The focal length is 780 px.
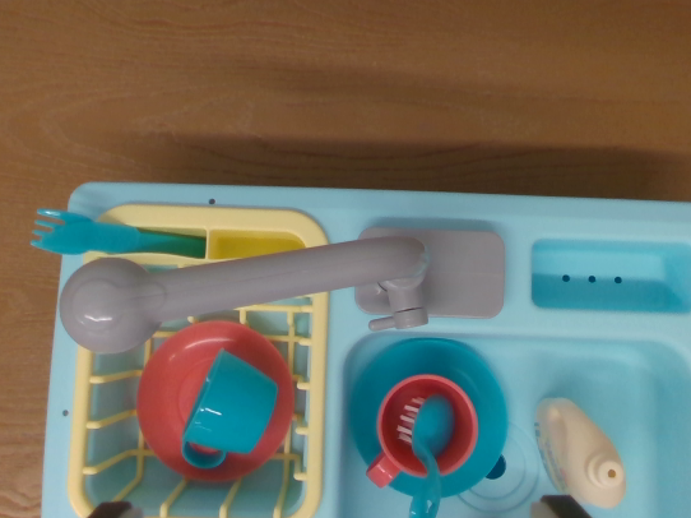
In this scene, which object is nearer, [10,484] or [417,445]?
[417,445]

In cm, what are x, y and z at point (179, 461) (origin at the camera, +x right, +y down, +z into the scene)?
(-10.2, 12.4, 47.9)

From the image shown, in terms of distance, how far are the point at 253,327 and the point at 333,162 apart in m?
0.136

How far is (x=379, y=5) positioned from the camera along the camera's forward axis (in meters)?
0.566

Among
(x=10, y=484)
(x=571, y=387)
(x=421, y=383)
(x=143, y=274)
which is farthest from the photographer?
(x=10, y=484)

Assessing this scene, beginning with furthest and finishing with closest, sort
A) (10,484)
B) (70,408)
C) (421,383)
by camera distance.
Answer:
(10,484), (421,383), (70,408)

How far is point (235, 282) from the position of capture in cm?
26.8

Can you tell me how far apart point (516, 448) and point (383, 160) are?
0.709 ft

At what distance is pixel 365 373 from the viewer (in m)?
0.503

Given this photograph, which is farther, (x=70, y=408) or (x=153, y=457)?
(x=153, y=457)

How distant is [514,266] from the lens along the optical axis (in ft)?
1.478

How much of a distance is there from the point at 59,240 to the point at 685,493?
0.382m

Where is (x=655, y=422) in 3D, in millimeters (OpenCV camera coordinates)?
(195, 103, 496)

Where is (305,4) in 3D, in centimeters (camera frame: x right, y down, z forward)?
(-2.9, -18.5, 56.7)

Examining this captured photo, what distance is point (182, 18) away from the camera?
56.8cm

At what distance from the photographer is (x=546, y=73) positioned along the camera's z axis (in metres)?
0.560

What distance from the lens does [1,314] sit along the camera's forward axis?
21.73 inches

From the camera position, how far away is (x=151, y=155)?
21.99 inches

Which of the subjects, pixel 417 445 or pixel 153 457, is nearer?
pixel 417 445

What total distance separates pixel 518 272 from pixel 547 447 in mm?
108

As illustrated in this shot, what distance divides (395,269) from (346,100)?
28.7cm

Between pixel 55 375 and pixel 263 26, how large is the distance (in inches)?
11.20

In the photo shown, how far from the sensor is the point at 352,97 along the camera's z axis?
0.560 meters
